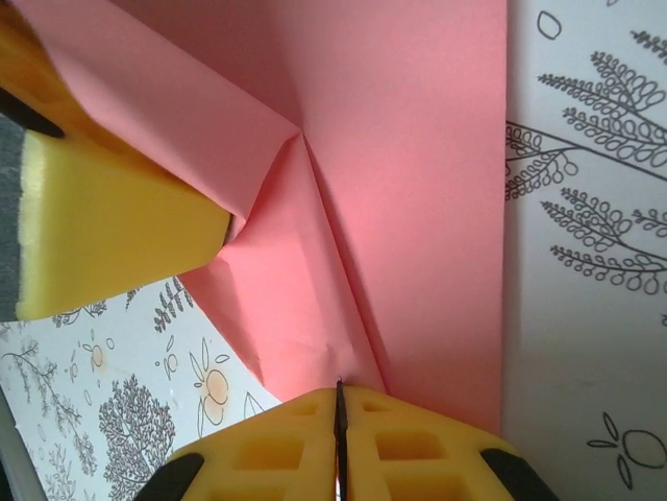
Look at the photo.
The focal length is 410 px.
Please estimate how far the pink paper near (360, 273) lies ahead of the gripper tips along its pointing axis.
9 millimeters
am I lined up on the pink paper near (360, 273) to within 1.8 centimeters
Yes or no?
No
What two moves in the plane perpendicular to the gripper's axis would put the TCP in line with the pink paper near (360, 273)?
Right 4 millimeters, up 29 millimeters
